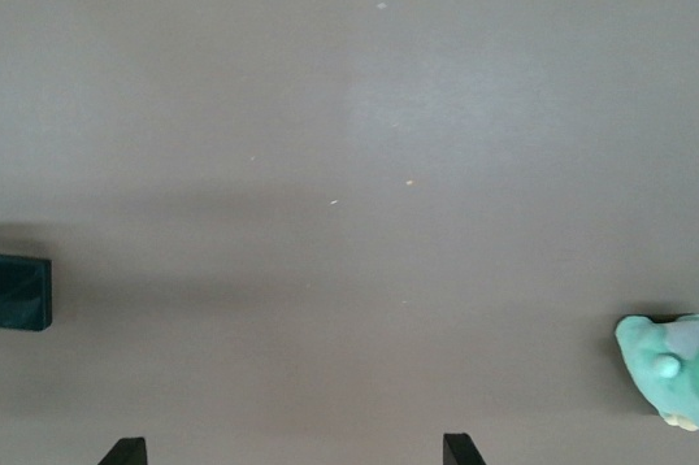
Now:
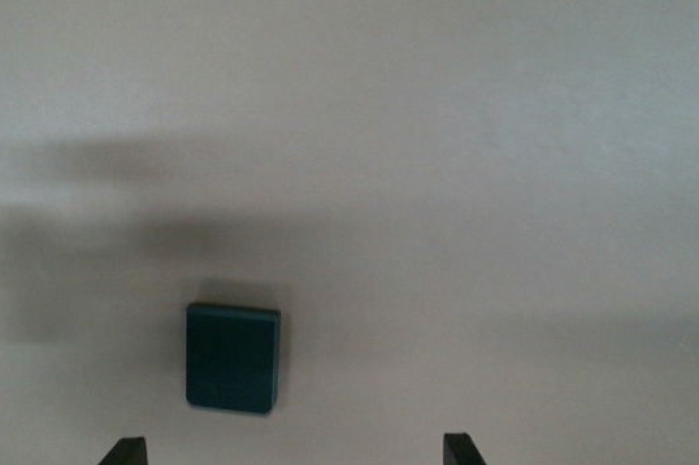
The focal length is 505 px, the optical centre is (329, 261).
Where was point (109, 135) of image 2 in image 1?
out of view
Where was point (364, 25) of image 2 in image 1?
[92, 70]
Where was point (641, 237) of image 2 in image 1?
[272, 212]
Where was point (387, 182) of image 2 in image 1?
[114, 173]
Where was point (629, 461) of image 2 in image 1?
[278, 355]
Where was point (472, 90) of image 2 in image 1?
[163, 116]
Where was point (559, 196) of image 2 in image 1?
[221, 186]
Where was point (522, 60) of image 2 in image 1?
[193, 98]
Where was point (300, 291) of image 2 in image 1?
[63, 245]
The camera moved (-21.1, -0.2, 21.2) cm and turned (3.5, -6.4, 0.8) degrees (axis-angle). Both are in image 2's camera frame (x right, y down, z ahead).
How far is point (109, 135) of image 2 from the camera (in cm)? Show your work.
Same point in image 1: out of view, so can't triangulate
Estimated depth ≈ 37.5 cm
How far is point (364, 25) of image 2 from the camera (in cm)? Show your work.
Same point in image 1: (92, 70)
Lens distortion: small
Without the rotation = (92, 70) rotated by (-3.5, 6.4, -0.8) degrees = (159, 115)
Parallax in x = 159 − 364 = -205 px
Pixels from centre = 159 − 329 = -170 px
Depth = (focal length × move right − pixels from centre × move ahead) ÷ parallax = (505 × (-21.1) − (-170) × 21.2) ÷ (-205) = (-10655.5 − (-3604)) ÷ (-205) = -7051.5 ÷ (-205) = 34.4 cm
